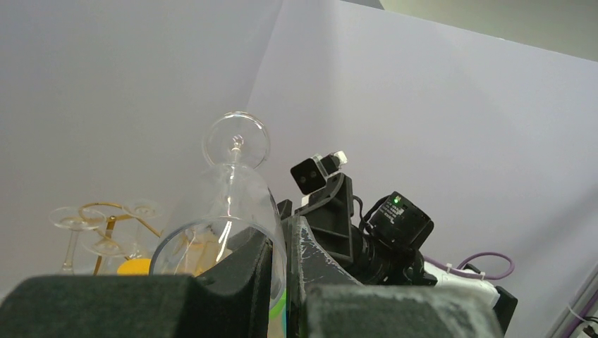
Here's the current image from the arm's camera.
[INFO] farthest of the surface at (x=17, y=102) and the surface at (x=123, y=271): the surface at (x=17, y=102)
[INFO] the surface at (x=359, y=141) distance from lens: 877 millimeters
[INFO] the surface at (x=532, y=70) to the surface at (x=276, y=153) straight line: 714 millimeters
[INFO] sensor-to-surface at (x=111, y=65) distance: 621 millimeters
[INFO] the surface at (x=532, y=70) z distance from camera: 683 millimeters
